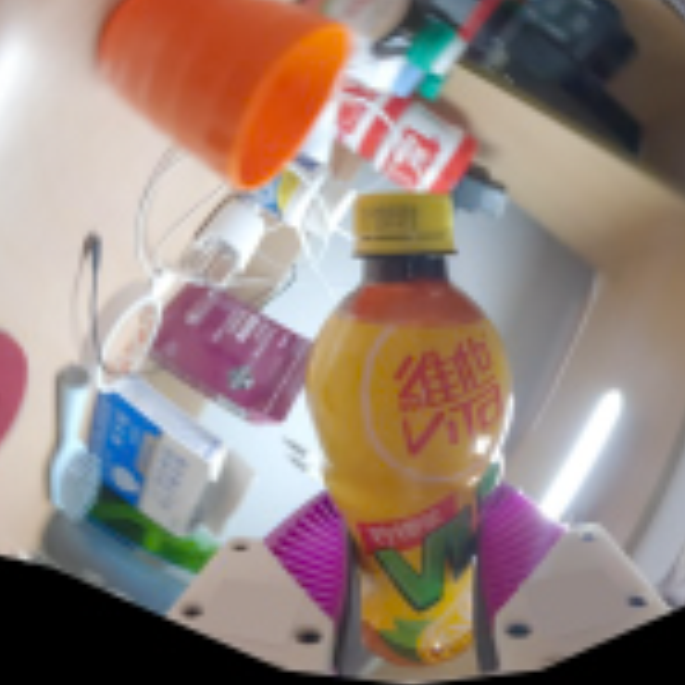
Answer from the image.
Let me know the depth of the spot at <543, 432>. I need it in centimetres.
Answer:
approx. 47.1 centimetres
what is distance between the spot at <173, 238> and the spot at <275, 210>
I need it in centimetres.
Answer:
approx. 9.3 centimetres
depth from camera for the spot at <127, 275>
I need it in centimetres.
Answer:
approx. 27.8 centimetres
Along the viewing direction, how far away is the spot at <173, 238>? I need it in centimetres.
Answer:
approx. 31.9 centimetres
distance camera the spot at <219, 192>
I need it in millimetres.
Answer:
approx. 350 millimetres
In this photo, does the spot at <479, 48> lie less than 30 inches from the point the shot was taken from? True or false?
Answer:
true
